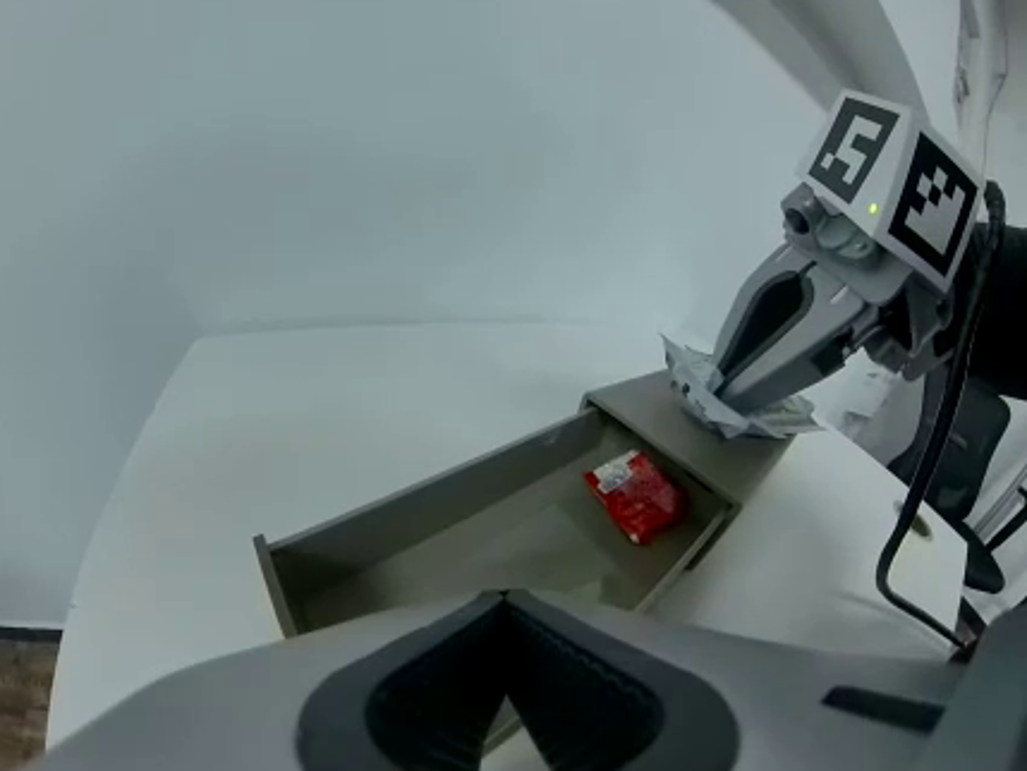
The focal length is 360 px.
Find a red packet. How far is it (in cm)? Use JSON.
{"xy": [640, 496], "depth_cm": 22.7}
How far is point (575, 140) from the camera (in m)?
0.40
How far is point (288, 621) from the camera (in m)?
0.11
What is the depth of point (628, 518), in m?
0.22
